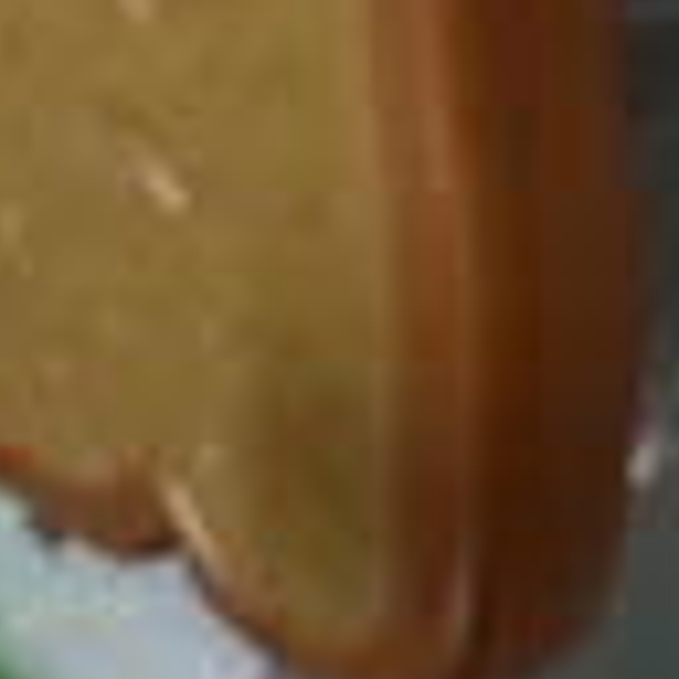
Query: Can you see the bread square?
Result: Yep
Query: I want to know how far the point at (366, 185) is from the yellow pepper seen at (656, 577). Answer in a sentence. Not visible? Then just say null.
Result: null
